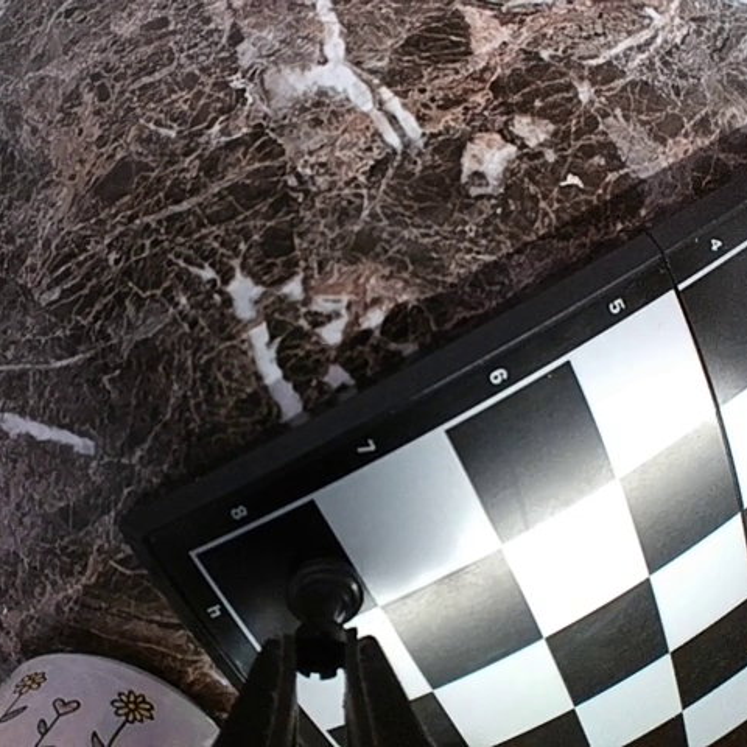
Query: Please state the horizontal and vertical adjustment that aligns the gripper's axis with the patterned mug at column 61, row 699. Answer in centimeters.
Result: 7.1 to the left, then 4.2 down
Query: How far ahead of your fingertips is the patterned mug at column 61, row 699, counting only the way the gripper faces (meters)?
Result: 0.008
